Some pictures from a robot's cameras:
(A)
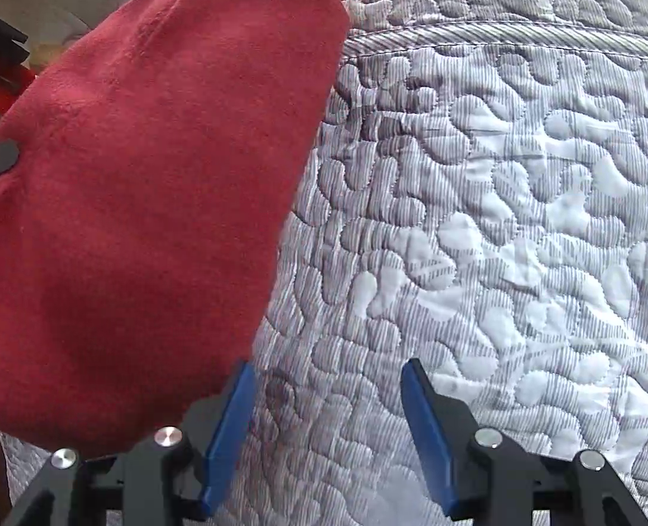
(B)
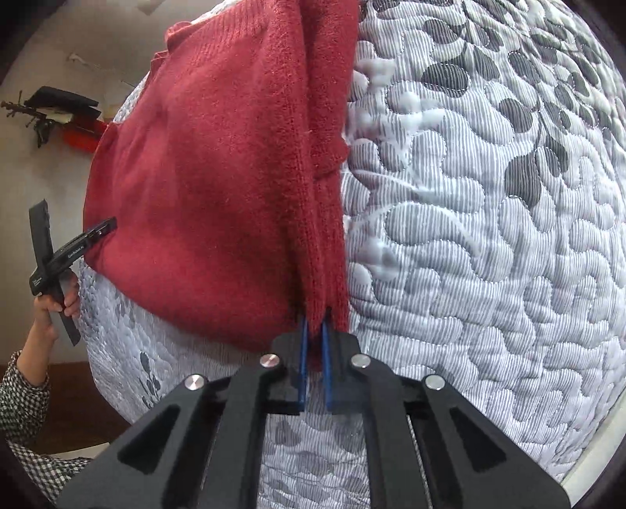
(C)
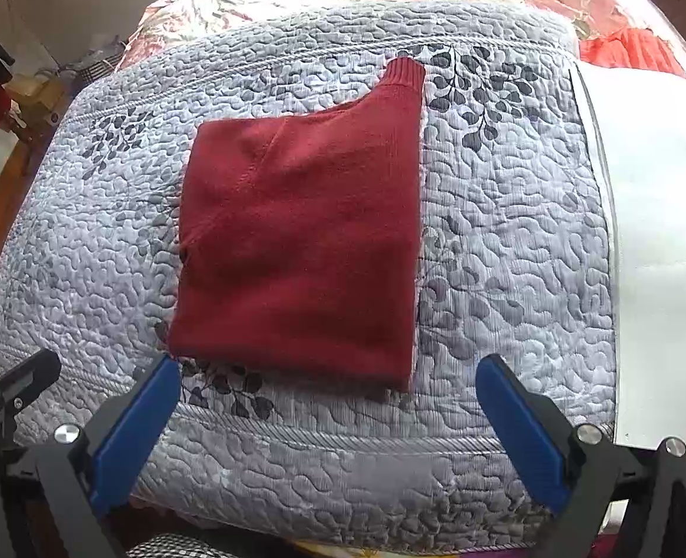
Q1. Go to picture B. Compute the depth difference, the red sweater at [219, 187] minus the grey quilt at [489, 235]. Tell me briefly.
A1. Estimated 40 mm.

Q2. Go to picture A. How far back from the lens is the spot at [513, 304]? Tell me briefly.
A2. About 183 mm from the camera.

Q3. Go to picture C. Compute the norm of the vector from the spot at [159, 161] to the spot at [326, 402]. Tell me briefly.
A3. That's roughly 428 mm.

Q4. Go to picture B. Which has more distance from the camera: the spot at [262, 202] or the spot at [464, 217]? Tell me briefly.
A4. The spot at [262, 202] sits farther back.

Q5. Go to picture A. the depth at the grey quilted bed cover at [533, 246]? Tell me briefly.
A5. The camera is 182 mm from the grey quilted bed cover at [533, 246].

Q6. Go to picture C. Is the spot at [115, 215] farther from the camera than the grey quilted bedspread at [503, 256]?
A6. yes

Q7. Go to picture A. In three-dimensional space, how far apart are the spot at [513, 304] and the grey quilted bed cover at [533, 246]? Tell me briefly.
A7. About 34 mm, straight-line.

